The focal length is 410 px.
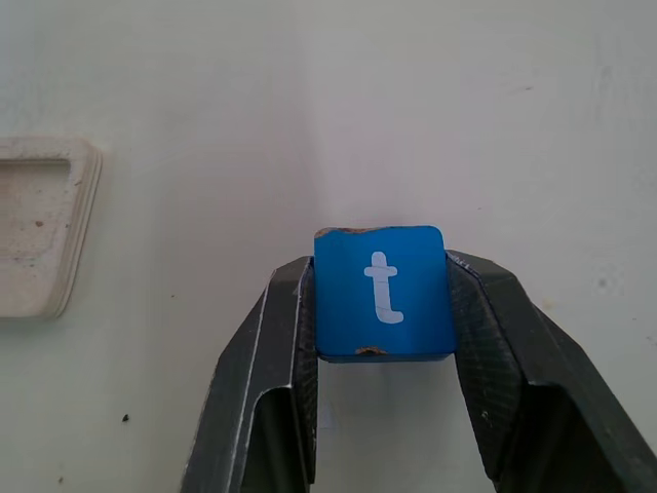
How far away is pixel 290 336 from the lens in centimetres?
6.8

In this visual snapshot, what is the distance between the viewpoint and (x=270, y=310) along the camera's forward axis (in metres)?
0.075

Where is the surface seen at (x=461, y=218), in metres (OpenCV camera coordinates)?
(0.039, -0.008, 0.116)

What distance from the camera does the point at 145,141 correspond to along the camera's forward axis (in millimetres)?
136

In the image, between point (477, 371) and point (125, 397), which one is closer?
point (477, 371)

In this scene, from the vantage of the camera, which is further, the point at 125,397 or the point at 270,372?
the point at 125,397

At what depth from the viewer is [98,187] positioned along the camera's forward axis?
0.131m

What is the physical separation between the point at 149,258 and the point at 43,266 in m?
0.033

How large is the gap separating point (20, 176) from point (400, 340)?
134 millimetres

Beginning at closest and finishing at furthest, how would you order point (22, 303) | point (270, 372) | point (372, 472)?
point (270, 372), point (372, 472), point (22, 303)

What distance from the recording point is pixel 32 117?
14.2cm

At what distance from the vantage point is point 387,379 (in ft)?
0.324

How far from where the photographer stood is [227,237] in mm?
123

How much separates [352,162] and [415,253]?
0.043 m

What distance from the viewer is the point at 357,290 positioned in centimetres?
9.5

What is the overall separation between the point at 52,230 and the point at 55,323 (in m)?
0.029

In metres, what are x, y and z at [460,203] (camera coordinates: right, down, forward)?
(0.040, -0.012, 0.118)

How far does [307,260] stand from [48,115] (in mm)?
114

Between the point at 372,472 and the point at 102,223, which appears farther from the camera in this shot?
the point at 102,223

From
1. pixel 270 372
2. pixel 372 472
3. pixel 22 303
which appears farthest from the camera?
pixel 22 303

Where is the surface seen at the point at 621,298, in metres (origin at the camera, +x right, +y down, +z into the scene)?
(0.081, 0.014, 0.109)

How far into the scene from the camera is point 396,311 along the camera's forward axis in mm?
93

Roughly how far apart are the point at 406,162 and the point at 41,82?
136 millimetres
